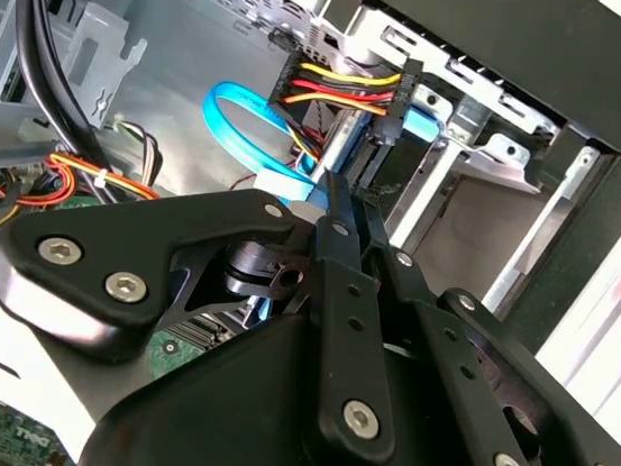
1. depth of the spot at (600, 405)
Roughly 14.6 inches
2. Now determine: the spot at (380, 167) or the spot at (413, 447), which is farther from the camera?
The spot at (380, 167)
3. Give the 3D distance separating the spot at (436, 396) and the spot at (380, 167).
Roughly 4.2 inches
